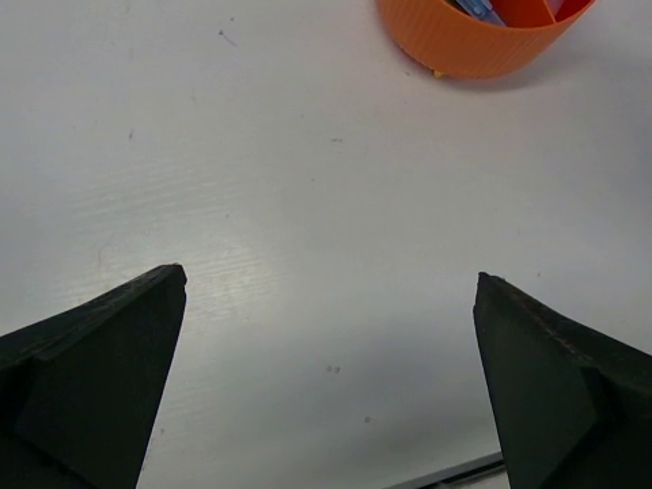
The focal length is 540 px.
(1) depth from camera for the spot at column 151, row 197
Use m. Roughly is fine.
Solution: 0.37 meters
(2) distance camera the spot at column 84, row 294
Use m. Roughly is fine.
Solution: 0.35 meters
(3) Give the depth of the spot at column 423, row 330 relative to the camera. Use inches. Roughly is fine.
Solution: 15 inches
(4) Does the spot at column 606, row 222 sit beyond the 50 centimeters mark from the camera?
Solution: no
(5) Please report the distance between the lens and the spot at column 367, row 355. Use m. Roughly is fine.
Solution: 0.37 meters
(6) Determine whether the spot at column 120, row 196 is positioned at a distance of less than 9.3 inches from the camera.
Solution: no
